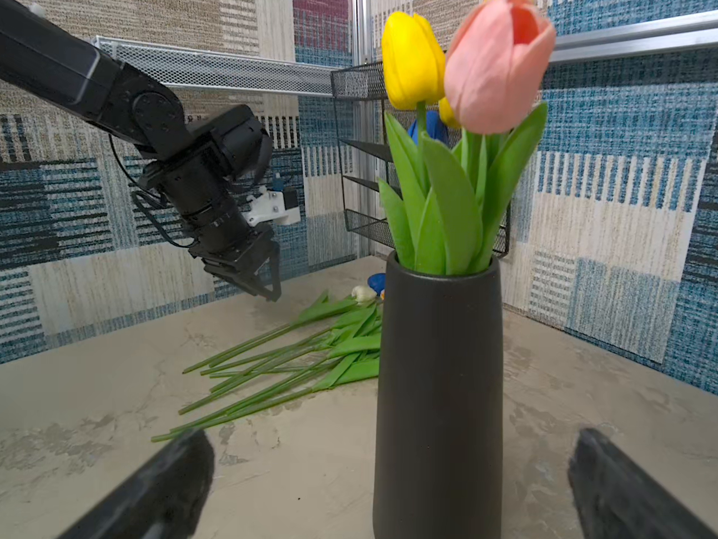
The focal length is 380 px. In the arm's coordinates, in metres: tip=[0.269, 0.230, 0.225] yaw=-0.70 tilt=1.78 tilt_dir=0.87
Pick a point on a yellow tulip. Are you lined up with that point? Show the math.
Yellow tulip: at (413, 58)
Spot straight below the gripper: below the picture
Gap right in the picture ≈ 0.014 m
Gap up in the picture ≈ 0.125 m
Picture right, in the arm's axes = (cos(yaw), sin(yaw)) = (cos(-0.70), sin(-0.70)) = (0.765, -0.644)
Picture up, in the arm's axes = (-sin(yaw), cos(yaw)) = (0.644, 0.765)
Move = gap right × picture right + gap up × picture up = 0.014 × (0.765, -0.644) + 0.125 × (0.644, 0.765) = (0.091, 0.087) m
Target = tip + move = (0.269, 0.230) + (0.091, 0.087) = (0.360, 0.317) m
Length of the move = √(0.091² + 0.087²) = 0.126 m
Lined up (within 0.02 m)? 0.126 ≥ 0.02, so no
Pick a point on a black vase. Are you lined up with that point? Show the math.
Black vase: at (438, 449)
Spot straight below the gripper: below the picture
Gap right in the picture ≈ 0.031 m
Gap up in the picture ≈ 0.111 m
Picture right, in the arm's axes = (cos(yaw), sin(yaw)) = (cos(-0.70), sin(-0.70)) = (0.765, -0.644)
Picture up, in the arm's axes = (-sin(yaw), cos(yaw)) = (0.644, 0.765)
Move = gap right × picture right + gap up × picture up = 0.031 × (0.765, -0.644) + 0.111 × (0.644, 0.765) = (0.095, 0.065) m
Target = tip + move = (0.269, 0.230) + (0.095, 0.065) = (0.364, 0.295) m
Length of the move = √(0.095² + 0.065²) = 0.115 m
Lined up (within 0.02 m)? 0.115 ≥ 0.02, so no
